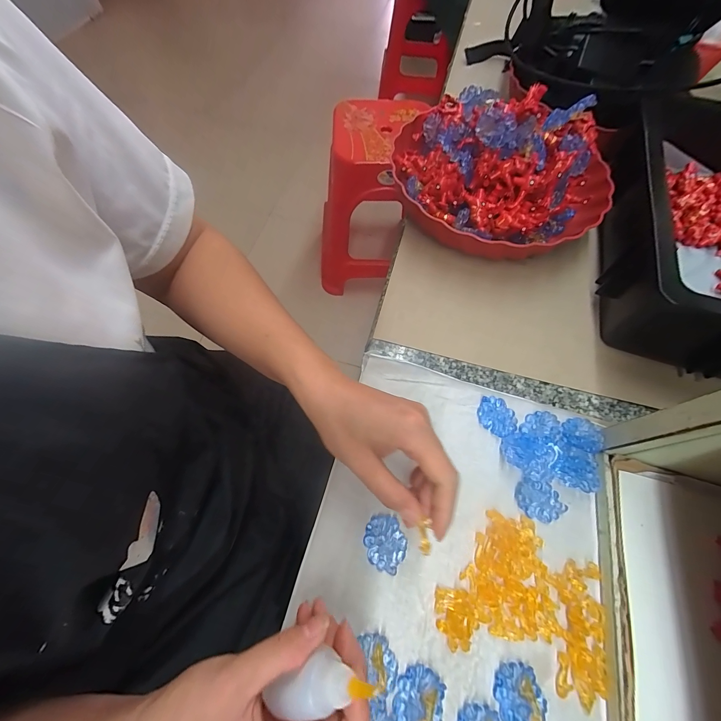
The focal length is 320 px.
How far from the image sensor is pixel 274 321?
0.830 feet

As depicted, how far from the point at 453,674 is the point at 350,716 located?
0.101m

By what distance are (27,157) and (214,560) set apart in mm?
313

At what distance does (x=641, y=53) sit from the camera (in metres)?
0.411

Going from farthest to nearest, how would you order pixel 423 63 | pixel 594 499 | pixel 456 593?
pixel 423 63, pixel 594 499, pixel 456 593

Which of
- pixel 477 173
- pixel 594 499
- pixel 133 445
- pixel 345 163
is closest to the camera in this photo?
pixel 133 445

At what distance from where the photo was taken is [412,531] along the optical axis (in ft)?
0.823

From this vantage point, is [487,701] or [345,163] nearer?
[487,701]

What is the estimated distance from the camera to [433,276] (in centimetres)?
38.5

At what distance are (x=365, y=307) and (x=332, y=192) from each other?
413 mm

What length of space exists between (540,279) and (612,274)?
0.210ft

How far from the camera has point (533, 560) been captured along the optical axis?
0.240 meters

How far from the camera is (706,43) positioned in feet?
1.523

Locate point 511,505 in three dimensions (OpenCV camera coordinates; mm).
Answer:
(123, 118, 261)

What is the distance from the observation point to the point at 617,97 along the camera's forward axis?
0.377 m

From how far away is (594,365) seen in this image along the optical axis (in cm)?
33.7

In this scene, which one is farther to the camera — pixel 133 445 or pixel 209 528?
pixel 209 528

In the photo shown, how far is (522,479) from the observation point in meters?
0.267

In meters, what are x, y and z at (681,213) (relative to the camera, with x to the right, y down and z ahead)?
(0.369, -0.169, 0.369)

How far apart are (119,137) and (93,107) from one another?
17mm

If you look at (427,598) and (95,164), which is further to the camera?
(427,598)

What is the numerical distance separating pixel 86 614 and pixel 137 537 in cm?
6.4

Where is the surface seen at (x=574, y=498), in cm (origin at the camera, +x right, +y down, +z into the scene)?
(17.7, 11.4, 26.5)
